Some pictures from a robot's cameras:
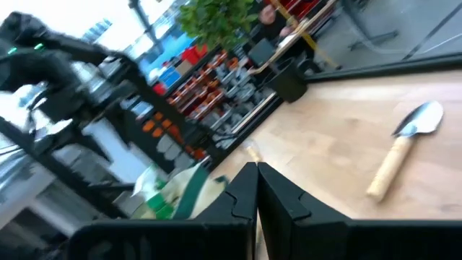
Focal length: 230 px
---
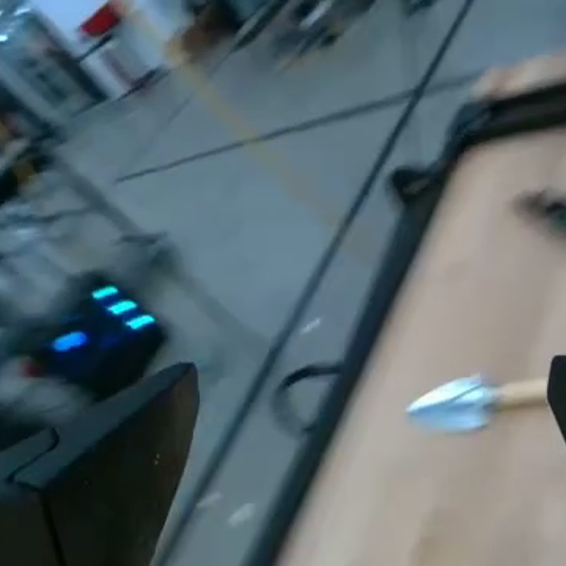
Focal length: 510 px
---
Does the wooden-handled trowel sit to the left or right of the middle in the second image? right
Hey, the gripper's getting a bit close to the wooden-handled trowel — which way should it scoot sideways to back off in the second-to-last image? left
